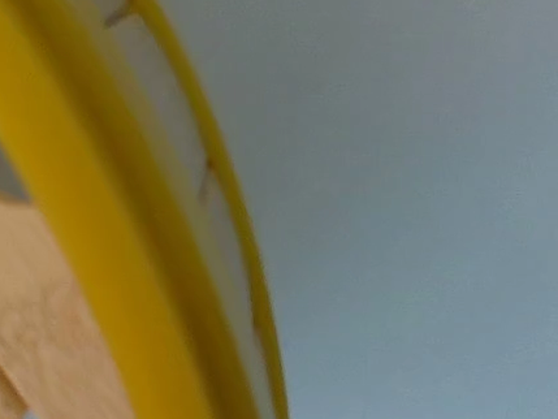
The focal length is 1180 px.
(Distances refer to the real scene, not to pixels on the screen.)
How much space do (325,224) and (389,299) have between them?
20 mm

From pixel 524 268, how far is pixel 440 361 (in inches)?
0.99

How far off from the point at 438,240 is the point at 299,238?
0.027 m

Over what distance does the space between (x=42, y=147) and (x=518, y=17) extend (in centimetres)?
16.1

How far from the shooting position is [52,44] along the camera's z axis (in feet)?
0.225

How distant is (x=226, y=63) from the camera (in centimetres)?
21.7

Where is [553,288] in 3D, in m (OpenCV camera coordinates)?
(0.053, 0.015, 0.235)

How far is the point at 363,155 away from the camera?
224 mm

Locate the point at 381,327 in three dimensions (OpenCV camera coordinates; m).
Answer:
(0.020, 0.023, 0.236)

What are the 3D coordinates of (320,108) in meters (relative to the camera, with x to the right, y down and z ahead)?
(0.008, -0.019, 0.221)

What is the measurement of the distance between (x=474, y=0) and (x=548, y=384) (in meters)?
0.079

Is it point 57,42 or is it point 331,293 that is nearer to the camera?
point 57,42

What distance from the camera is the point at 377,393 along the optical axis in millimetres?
241

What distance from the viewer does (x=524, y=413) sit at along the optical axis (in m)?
0.243

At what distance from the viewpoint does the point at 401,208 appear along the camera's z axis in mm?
228

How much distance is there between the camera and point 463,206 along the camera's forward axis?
22.9 centimetres

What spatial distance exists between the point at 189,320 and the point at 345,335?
16.5cm

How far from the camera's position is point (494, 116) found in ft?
0.732

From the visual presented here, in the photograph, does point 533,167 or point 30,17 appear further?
point 533,167

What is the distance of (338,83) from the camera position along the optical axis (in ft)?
0.721
